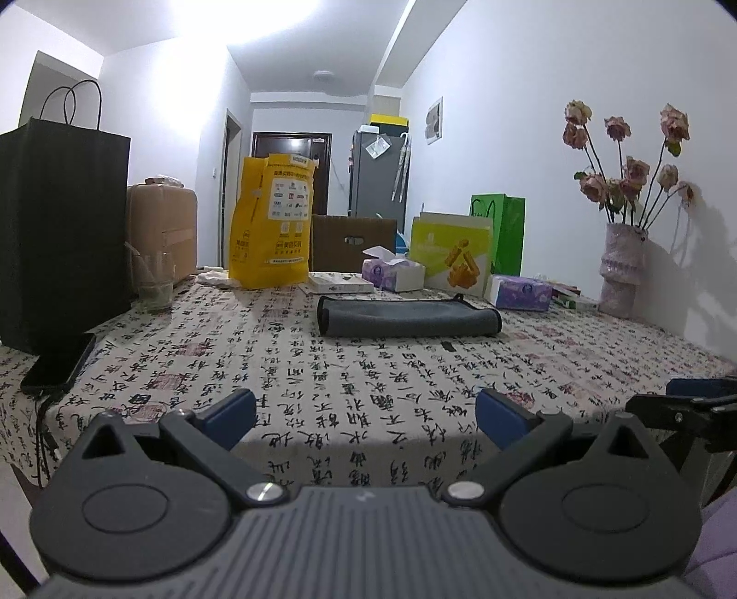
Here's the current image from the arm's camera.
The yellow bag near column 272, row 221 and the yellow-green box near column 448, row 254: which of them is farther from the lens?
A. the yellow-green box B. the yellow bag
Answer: A. the yellow-green box
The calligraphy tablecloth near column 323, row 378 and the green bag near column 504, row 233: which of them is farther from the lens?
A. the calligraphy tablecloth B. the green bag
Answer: B. the green bag
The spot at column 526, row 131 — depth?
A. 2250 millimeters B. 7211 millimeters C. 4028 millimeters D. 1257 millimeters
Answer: D. 1257 millimeters
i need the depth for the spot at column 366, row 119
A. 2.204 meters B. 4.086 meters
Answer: B. 4.086 meters
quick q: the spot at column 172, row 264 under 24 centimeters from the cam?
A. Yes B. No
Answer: B. No
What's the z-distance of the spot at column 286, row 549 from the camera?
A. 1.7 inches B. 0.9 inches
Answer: A. 1.7 inches
